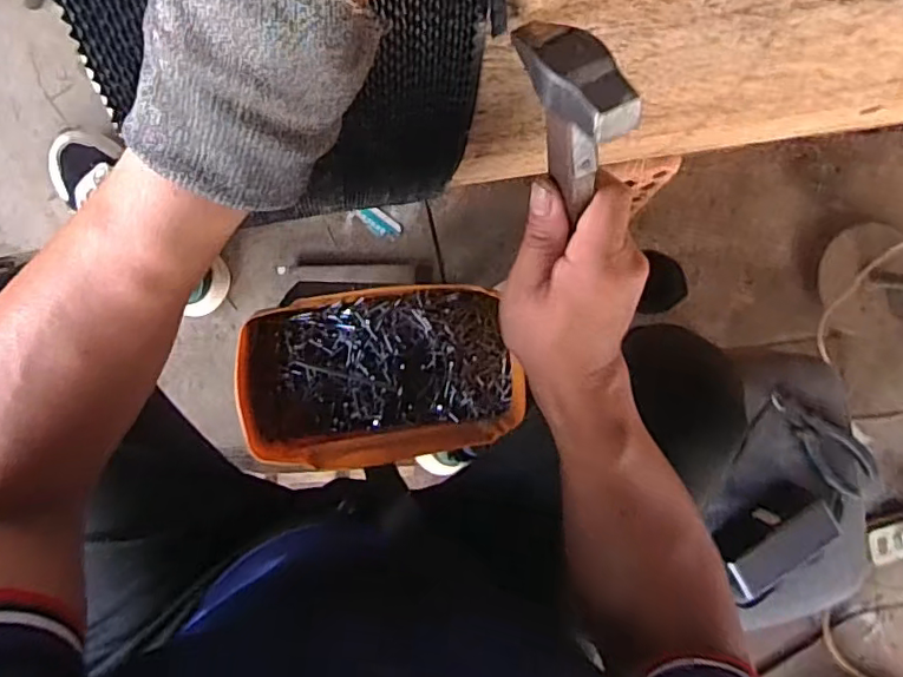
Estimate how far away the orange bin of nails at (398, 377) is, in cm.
51.7
